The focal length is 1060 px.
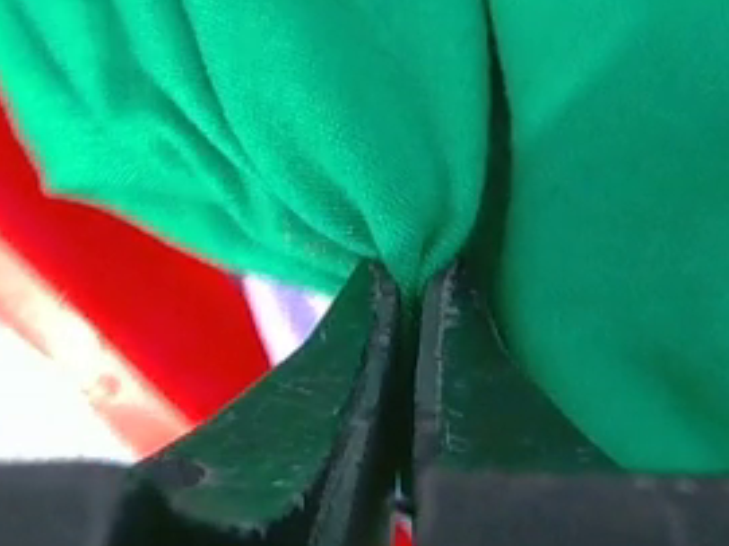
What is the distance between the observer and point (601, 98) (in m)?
0.137

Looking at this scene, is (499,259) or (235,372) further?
(235,372)

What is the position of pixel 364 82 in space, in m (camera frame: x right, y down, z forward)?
(0.000, -0.025, 0.138)

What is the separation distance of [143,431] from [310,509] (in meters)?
0.118

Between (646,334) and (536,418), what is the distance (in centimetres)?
5.5

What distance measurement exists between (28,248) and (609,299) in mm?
97

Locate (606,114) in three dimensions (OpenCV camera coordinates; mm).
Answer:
(32, -21, 137)

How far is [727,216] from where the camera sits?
0.134 metres

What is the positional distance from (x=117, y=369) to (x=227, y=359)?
20 millimetres

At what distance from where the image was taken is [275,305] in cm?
17.9

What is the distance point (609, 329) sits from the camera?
14.0 cm

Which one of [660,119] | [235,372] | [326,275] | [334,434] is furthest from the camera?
[235,372]

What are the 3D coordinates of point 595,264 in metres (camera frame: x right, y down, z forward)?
(0.031, -0.001, 0.139)

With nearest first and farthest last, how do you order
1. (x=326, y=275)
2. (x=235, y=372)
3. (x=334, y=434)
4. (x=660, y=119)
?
(x=334, y=434), (x=660, y=119), (x=326, y=275), (x=235, y=372)

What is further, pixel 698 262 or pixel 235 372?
pixel 235 372

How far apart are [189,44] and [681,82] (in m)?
0.067

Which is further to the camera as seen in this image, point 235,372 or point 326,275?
point 235,372

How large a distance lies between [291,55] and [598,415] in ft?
0.204

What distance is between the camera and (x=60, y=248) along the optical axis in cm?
18.4

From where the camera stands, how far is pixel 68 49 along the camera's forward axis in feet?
0.511

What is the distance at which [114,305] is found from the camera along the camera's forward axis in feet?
0.604

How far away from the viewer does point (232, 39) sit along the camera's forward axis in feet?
0.460

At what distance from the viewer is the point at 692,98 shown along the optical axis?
133 mm
